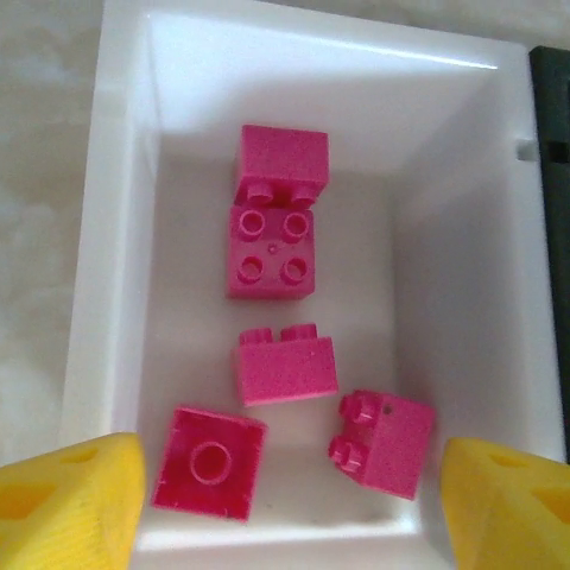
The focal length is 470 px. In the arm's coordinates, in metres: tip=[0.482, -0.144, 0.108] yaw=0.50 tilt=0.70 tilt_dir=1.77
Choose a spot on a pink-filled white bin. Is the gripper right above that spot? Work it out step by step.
Pink-filled white bin: pixel (119, 238)
Going straight down, the gripper lands at: (245, 431)
Error right in the picture ≈ -0.038 m
Error up in the picture ≈ 0.047 m
Picture right, in the arm's axes = (cos(yaw), sin(yaw)) = (cos(0.50), sin(0.50)) = (0.878, 0.479)
Picture up, in the arm's axes = (-sin(yaw), cos(yaw)) = (-0.479, 0.878)
Move = error right × picture right + error up × picture up = -0.038 × (0.878, 0.479) + 0.047 × (-0.479, 0.878) = (-0.056, 0.023) m
Target = tip + move = (0.482, -0.144) + (-0.056, 0.023) = (0.426, -0.121) m
Distance to move = √((-0.056)² + 0.023²) = 0.061 m
Lined up (within 0.02 m)? 0.061 ≥ 0.02, so no
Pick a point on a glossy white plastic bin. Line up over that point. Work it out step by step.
Glossy white plastic bin: pixel (309, 59)
Going straight down, the gripper lands at: (245, 431)
Error right in the picture ≈ 0.010 m
Error up in the picture ≈ 0.107 m
Picture right, in the arm's axes = (cos(yaw), sin(yaw)) = (cos(0.50), sin(0.50)) = (0.878, 0.479)
Picture up, in the arm's axes = (-sin(yaw), cos(yaw)) = (-0.479, 0.878)
Move = error right × picture right + error up × picture up = 0.010 × (0.878, 0.479) + 0.107 × (-0.479, 0.878) = (-0.042, 0.099) m
Target = tip + move = (0.482, -0.144) + (-0.042, 0.099) = (0.440, -0.045) m
Distance to move = √((-0.042)² + 0.099²) = 0.108 m
Lined up before moving (within 0.02 m)? 0.108 ≥ 0.02, so no
